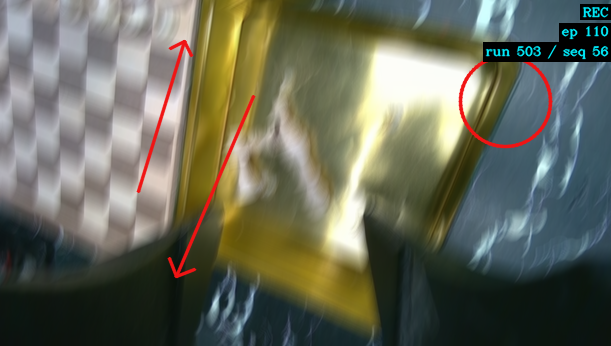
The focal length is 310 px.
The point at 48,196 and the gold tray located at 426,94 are 34.8 cm apart.
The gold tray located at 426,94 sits 19.3 cm from the camera.
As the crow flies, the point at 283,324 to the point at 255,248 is 8.6 cm.
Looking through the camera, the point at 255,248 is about 23.9 cm away.
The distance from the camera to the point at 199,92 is 19.8 cm.
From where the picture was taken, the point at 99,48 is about 23.9 cm away.
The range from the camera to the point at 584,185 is 18.0 cm.
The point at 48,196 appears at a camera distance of 30.0 cm.
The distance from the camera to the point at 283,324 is 27.5 cm.
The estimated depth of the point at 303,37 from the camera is 20.8 cm.
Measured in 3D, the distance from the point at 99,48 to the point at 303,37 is 16.1 cm.
